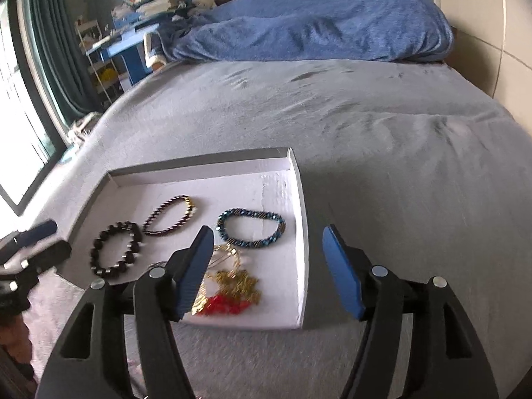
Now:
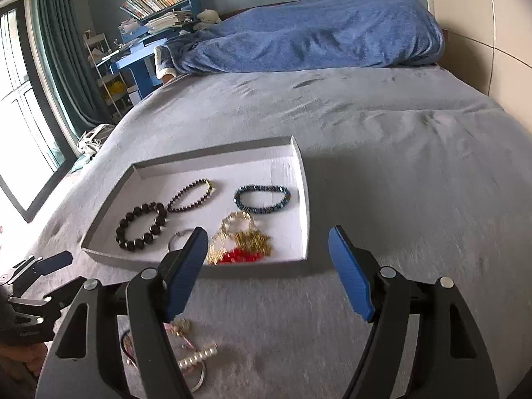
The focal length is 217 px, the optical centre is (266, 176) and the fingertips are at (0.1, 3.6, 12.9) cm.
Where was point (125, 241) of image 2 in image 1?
[98, 268]
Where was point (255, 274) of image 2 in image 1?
[241, 326]
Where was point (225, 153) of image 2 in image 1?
[210, 164]
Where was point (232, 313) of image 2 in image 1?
[215, 367]
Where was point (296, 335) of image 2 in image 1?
[286, 394]
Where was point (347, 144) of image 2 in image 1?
[353, 155]
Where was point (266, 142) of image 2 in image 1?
[258, 153]
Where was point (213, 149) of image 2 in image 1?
[196, 159]
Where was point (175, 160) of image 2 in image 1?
[152, 169]
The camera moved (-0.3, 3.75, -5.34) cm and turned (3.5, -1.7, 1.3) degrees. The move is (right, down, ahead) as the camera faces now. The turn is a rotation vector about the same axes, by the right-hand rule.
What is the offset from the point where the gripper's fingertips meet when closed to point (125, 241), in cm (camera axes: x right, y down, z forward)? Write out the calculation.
Match in image 1: (98, 268)
Lens distortion: too large to triangulate
Depth by eye: about 23.5 cm
Right of the camera: about -18.8 cm
Down from the camera: about 8.6 cm
Offset = (right, down, depth) - fingertips = (-18.8, 8.6, 23.5) - (0.1, 3.6, 12.9) = (-18.9, 5.0, 10.6) cm
Between the fingers? no
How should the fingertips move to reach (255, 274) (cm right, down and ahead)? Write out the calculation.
Match in image 1: (241, 326)
Lens distortion: too large to triangulate
Depth by eye: about 17.9 cm
Right of the camera: about -0.9 cm
Down from the camera: about 8.7 cm
Offset = (right, down, depth) - fingertips = (-0.9, 8.7, 17.9) - (0.1, 3.6, 12.9) = (-1.0, 5.1, 5.0) cm
Between the fingers? no
